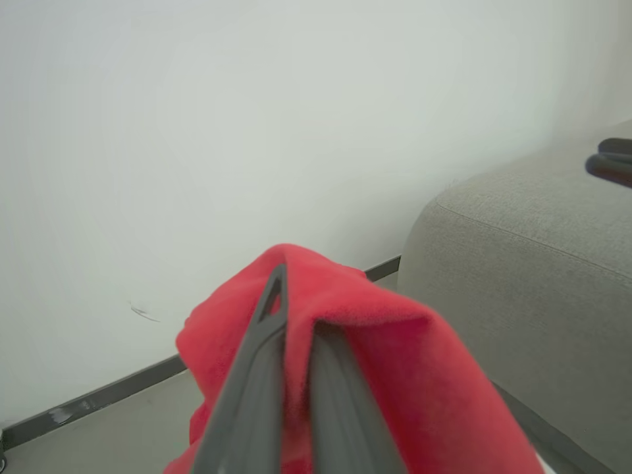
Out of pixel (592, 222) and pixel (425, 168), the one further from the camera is pixel (425, 168).
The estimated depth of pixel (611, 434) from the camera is 364 millimeters.
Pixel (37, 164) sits 417 millimeters from the camera.
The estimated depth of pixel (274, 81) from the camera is 544 millimeters.
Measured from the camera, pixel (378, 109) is 686 millimeters away.
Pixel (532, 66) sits 901 millimeters from the camera.
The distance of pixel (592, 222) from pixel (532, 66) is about 740 millimeters.
